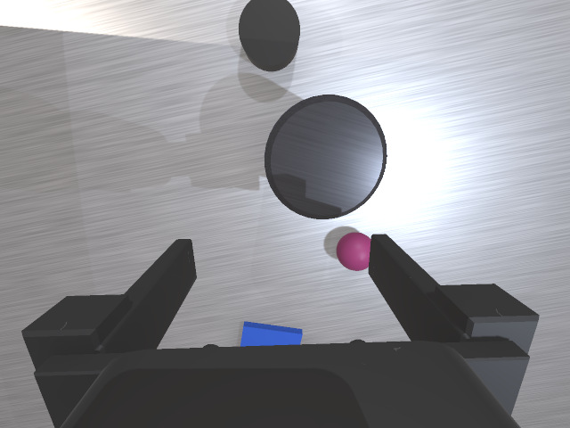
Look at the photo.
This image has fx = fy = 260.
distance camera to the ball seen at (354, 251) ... 25.2 centimetres
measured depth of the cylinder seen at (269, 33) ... 20.7 centimetres
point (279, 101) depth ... 24.5 centimetres
